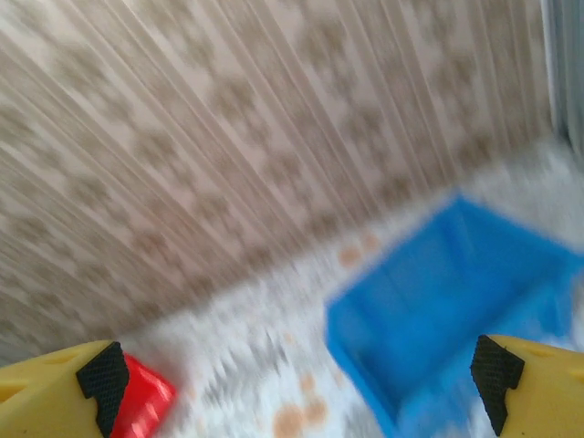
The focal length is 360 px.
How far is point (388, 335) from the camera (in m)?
0.462
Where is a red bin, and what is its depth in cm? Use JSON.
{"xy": [146, 401], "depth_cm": 57.1}
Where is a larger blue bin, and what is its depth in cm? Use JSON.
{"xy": [447, 301], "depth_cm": 45.2}
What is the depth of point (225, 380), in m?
0.552
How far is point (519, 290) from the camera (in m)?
0.415
